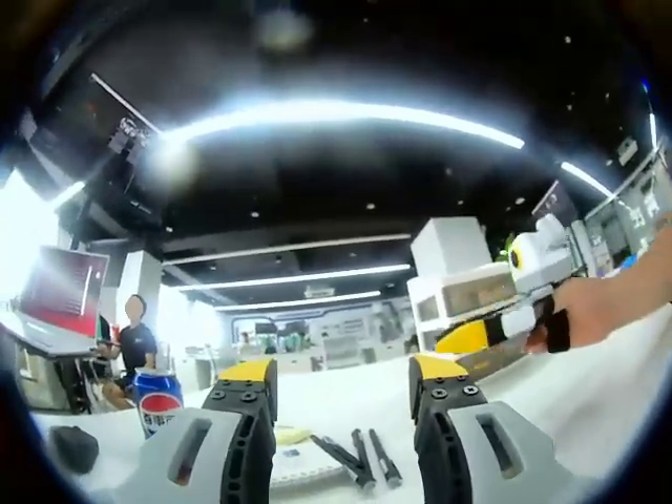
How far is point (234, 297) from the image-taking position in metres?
5.406

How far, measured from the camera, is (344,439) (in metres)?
0.228

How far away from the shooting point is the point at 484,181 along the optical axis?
9.653 ft

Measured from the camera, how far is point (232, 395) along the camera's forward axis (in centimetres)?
6.5

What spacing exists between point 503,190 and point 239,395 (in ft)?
14.664

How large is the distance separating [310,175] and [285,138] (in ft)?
2.100

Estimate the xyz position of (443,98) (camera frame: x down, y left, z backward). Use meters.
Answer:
(-1.712, -1.120, -1.781)

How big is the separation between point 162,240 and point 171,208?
91.4 centimetres

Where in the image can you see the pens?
(361, 459)

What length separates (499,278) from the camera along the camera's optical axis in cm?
38.8

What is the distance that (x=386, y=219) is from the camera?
11.970 feet

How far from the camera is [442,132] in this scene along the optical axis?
220.2 cm

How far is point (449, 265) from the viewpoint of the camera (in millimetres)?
3105

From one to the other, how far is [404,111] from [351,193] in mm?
1506

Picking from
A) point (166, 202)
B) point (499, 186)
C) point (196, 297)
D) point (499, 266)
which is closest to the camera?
point (499, 266)

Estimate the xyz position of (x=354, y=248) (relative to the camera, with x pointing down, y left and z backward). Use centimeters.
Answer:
(-14.8, -27.3, -440.9)

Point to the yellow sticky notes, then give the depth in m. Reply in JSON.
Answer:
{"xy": [290, 433], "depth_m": 0.236}

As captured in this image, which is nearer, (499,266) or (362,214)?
(499,266)
